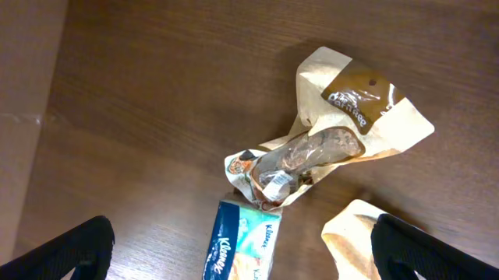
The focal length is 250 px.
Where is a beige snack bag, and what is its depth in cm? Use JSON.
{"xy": [359, 124], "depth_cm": 28.1}
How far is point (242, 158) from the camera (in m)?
0.283
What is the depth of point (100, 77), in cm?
38.5
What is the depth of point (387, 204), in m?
0.310
